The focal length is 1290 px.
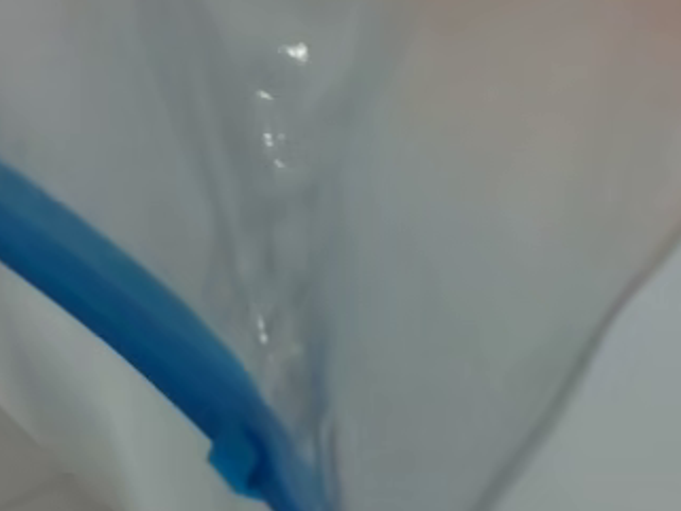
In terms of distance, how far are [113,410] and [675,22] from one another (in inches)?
14.76

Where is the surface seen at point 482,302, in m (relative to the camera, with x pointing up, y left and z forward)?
(-0.011, -0.034, 0.307)

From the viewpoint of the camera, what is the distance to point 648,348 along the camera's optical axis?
260mm

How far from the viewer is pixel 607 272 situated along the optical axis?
0.874 feet

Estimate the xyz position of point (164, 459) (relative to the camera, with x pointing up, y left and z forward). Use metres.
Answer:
(-0.083, 0.072, 0.524)

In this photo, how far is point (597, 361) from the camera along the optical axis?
0.28m

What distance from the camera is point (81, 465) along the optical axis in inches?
24.62

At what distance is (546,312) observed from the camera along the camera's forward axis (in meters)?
0.29

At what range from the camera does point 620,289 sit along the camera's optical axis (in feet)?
0.86

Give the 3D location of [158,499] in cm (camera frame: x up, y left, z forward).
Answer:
(-10.4, 7.8, 54.7)

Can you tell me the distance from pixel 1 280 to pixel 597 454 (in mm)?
411

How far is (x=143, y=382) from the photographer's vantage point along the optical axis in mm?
513

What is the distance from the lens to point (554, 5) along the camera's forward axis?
0.851 ft

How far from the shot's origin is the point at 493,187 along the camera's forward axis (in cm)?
29.3
